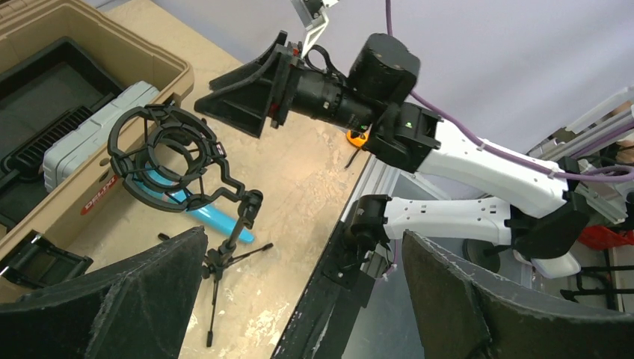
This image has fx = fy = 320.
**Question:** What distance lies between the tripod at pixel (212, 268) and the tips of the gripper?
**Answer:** 41.0 centimetres

